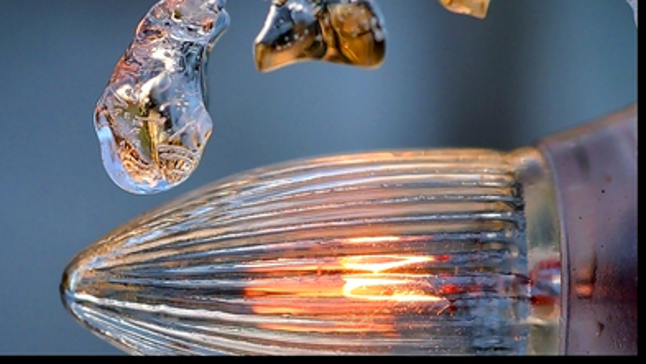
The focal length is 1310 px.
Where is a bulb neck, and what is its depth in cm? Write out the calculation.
Location: (597, 234)
Endpoints: (597, 122), (600, 353)
Size in pixels = sqrt((600 - 597)^2 + (353 - 122)^2) = 231 px
Physical size: about 1.3 cm
Distance = focal length * physical size / size in pixels = 1310 * 1.3 / 231 = 7.4 cm
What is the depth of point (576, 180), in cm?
7.7
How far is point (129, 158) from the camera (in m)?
0.076
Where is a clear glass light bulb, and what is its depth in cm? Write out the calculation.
Location: (382, 256)
Endpoints: (61, 285), (633, 231)
Size in pixels = sqrt((633 - 61)^2 + (285 - 231)^2) = 575 px
Physical size: about 3.4 cm
Distance = focal length * physical size / size in pixels = 1310 * 3.4 / 575 = 7.7 cm
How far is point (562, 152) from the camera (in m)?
0.079
